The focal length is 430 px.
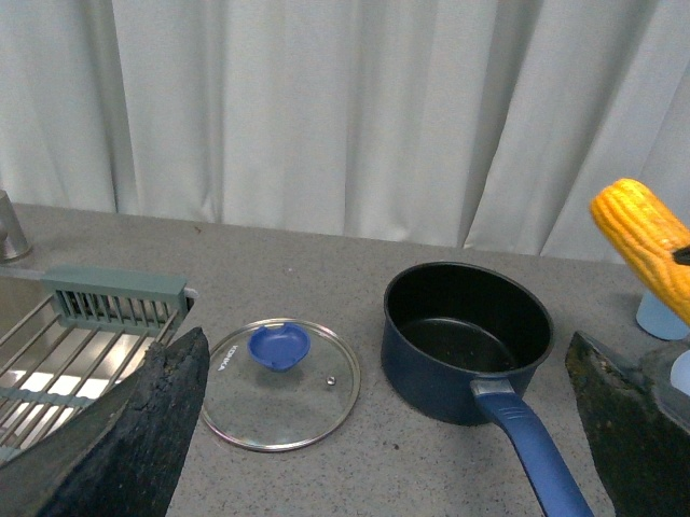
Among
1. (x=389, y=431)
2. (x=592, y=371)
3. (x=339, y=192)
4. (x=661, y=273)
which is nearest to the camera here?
(x=592, y=371)

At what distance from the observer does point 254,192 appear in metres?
0.692

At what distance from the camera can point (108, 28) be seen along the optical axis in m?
0.590

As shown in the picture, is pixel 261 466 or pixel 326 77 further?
pixel 326 77

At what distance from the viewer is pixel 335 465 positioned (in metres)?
0.379

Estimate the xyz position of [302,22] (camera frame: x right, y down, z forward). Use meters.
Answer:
(-0.053, -0.310, 0.543)

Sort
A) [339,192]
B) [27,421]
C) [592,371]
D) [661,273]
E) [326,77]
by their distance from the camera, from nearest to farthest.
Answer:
[592,371] → [661,273] → [27,421] → [326,77] → [339,192]

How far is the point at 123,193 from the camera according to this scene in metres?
0.733

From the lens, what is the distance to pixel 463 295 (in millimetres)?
520

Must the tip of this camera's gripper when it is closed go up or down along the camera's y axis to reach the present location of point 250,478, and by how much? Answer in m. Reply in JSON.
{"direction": "down", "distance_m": 0.163}

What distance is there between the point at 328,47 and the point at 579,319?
491 millimetres

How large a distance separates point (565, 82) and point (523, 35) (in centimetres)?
8.4

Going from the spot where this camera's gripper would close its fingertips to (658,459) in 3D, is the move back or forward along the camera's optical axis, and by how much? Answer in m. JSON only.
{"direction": "back", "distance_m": 0.029}

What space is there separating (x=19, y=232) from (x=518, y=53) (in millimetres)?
729

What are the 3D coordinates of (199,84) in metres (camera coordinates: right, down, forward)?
(-0.207, -0.260, 0.614)

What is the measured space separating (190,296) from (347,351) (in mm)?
241

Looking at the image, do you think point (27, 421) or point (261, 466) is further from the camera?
point (27, 421)

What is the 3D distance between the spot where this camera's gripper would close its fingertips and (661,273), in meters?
0.313

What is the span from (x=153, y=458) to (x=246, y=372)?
0.399m

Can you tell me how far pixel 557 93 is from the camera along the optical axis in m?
0.562

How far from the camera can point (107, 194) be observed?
72.7cm

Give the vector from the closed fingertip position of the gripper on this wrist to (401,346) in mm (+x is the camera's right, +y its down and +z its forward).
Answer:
(44, 58, 306)

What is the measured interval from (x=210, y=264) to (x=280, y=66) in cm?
29.3

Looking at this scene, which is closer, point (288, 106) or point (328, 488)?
point (328, 488)

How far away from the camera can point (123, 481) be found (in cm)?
6.8

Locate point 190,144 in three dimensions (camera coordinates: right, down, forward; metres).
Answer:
(-0.236, -0.185, 0.658)

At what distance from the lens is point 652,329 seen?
554mm
